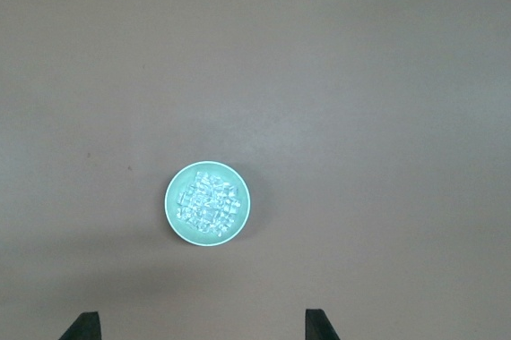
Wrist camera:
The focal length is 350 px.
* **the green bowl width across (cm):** 13.5
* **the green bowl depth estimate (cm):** 56.3
